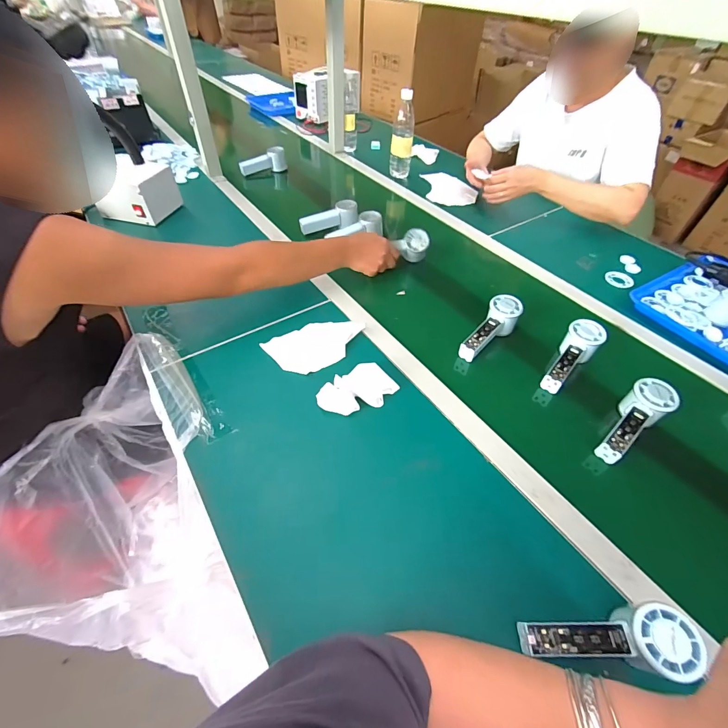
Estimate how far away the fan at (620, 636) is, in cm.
35.7
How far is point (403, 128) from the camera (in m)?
1.049
